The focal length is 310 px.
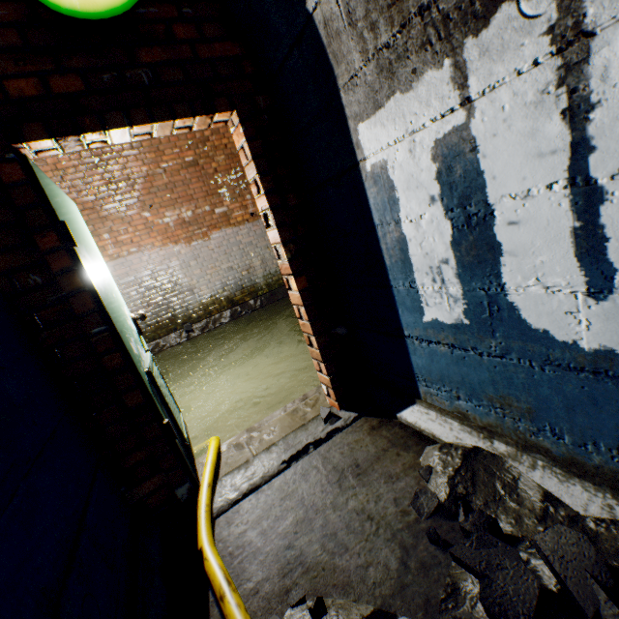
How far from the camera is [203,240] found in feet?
20.9

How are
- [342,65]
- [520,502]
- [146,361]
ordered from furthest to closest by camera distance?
[146,361] > [342,65] > [520,502]

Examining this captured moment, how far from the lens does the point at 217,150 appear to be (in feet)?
19.8

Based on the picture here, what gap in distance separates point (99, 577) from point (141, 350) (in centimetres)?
139

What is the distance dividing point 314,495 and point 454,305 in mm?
1263

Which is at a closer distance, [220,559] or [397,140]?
[397,140]

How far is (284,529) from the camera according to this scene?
1.58m

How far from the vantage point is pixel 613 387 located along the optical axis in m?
1.01

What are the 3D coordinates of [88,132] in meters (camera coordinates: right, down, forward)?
(-1.07, -0.86, 1.50)

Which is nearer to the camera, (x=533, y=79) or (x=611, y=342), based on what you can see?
(x=533, y=79)

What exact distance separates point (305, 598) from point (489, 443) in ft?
3.53

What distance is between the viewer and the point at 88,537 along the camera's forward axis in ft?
3.93

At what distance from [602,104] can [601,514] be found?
1.37m

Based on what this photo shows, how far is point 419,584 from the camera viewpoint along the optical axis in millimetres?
1178

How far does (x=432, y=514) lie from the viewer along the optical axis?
4.60 ft

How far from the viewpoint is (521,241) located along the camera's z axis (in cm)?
107

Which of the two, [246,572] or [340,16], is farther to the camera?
[246,572]

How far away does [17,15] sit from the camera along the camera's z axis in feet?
4.50

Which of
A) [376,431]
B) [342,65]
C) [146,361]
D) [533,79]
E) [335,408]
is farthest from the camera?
[335,408]

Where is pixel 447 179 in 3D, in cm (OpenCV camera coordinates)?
(54, -51, 120)

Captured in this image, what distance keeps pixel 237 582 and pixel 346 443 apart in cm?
92

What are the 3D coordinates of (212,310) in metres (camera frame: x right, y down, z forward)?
(-2.07, 0.03, 6.58)

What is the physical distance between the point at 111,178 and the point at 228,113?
15.5 ft
